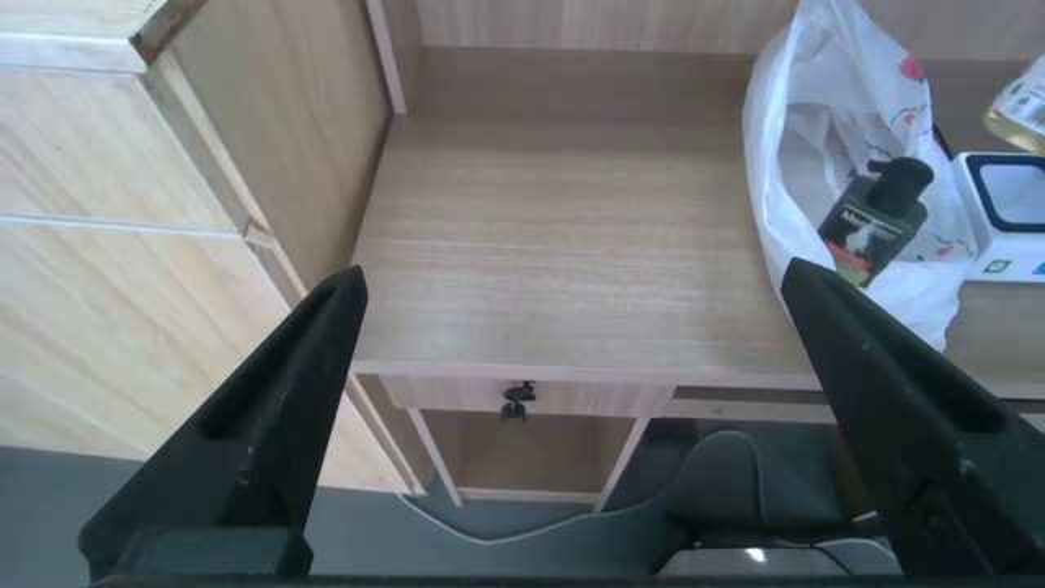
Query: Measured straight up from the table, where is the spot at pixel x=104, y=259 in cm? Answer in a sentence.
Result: Measured up from the table, the spot at pixel x=104, y=259 is at 5.8 cm.
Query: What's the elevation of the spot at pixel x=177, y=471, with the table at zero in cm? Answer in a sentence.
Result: Relative to the table, the height of the spot at pixel x=177, y=471 is 33.2 cm.
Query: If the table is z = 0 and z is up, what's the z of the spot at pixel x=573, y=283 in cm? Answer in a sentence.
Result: Relative to the table, the height of the spot at pixel x=573, y=283 is 0.0 cm.
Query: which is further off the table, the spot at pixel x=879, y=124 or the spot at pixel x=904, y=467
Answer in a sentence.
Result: Of the spot at pixel x=879, y=124 and the spot at pixel x=904, y=467, the spot at pixel x=904, y=467 is higher.
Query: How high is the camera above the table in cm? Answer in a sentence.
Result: The lens's height over the table is 40.8 cm.
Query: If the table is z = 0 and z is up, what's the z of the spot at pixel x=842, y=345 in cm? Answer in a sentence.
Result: Relative to the table, the height of the spot at pixel x=842, y=345 is 31.6 cm.
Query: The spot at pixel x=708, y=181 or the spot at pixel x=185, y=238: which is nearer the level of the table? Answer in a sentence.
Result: Of the spot at pixel x=708, y=181 and the spot at pixel x=185, y=238, the spot at pixel x=708, y=181 is lower.
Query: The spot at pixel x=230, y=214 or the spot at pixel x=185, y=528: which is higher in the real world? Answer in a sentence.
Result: The one that's higher is the spot at pixel x=185, y=528.
